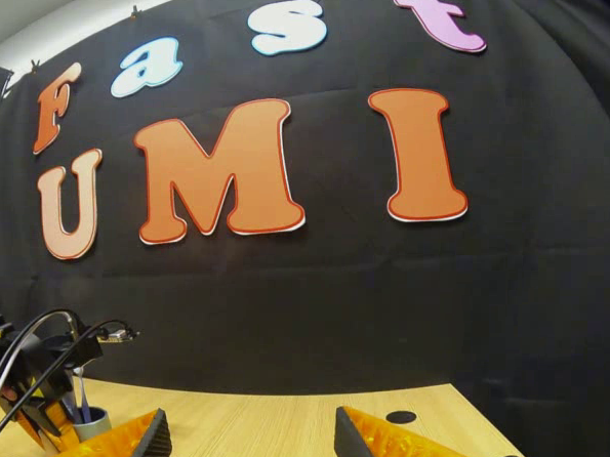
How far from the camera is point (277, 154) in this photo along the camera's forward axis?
0.638m

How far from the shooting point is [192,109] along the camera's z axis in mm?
693

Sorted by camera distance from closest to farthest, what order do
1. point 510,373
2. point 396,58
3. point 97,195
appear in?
point 510,373 < point 396,58 < point 97,195

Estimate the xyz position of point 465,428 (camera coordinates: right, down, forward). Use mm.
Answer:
(268, 326, 373)

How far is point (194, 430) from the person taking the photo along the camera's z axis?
1.362ft

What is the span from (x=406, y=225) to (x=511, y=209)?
0.232 metres

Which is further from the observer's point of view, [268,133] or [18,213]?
[18,213]

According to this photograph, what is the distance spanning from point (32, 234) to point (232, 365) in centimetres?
76.5

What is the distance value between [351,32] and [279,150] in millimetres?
403

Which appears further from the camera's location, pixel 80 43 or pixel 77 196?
pixel 80 43

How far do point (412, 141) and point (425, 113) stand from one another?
0.085 metres

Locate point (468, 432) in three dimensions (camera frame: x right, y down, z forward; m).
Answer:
(0.266, 0.324, 0.359)

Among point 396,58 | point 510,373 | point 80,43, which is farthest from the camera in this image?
point 80,43

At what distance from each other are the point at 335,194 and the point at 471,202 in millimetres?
266

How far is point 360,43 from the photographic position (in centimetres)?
64.9

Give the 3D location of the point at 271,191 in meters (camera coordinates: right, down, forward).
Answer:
(-0.063, -0.083, 0.632)

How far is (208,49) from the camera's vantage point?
2.346 ft

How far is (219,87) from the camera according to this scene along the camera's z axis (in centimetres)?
68.9

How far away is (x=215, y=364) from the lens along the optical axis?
0.631 metres

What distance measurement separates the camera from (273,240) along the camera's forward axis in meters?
0.629

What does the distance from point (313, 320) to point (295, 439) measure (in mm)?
262

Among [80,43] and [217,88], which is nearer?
[217,88]

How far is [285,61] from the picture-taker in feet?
2.203
